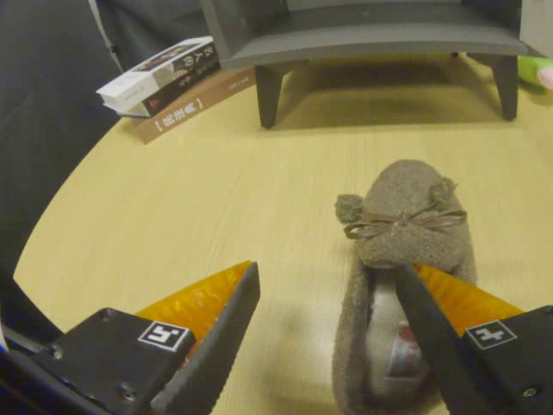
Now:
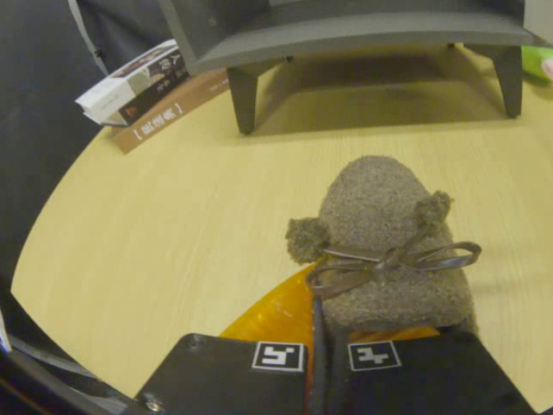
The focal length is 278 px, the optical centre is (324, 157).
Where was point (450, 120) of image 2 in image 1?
[454, 121]
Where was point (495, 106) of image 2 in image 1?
[494, 110]
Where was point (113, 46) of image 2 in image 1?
[129, 42]
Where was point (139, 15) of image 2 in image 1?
[157, 12]
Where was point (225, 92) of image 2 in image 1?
[245, 90]
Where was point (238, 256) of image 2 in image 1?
[261, 235]
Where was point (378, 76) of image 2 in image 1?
[389, 80]
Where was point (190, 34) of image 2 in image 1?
[226, 33]
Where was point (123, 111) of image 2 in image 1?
[147, 103]
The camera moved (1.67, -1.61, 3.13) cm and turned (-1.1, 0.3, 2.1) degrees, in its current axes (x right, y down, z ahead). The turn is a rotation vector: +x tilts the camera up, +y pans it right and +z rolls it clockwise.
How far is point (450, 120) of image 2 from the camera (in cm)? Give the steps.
Match in image 1: (454, 121)
Lens distortion: too large to triangulate
Estimated depth ~ 30.0 cm
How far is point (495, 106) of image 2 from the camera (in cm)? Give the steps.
Match in image 1: (494, 110)
Lens distortion: too large to triangulate
Estimated depth ~ 30.6 cm
